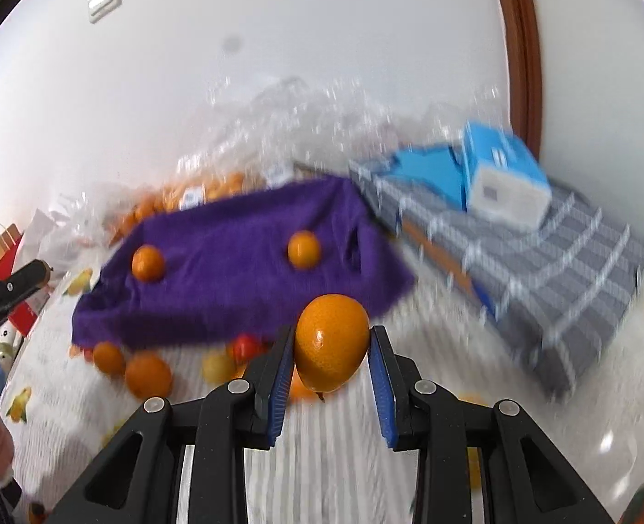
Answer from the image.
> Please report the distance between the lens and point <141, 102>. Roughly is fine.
Approximately 41cm.
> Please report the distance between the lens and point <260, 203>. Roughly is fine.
Approximately 36cm.
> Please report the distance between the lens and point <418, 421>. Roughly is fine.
Approximately 7cm.
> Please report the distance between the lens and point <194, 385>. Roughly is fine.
Approximately 19cm.
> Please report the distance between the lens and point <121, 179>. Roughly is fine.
Approximately 50cm.
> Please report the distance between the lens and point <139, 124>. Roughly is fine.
Approximately 43cm.
